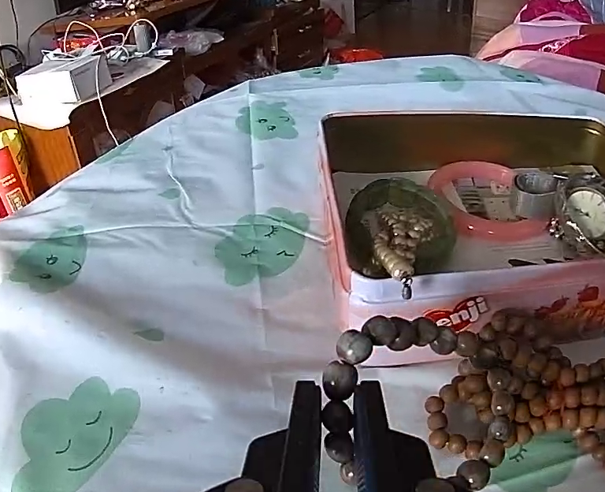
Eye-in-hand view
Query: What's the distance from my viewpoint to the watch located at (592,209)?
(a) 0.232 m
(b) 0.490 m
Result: a
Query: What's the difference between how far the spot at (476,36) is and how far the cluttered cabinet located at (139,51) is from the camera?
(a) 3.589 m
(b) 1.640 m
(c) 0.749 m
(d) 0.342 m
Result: b
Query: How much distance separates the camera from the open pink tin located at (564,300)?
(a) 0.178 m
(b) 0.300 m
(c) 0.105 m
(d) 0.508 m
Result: a
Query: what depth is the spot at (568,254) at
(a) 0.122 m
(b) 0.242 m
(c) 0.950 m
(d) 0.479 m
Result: b
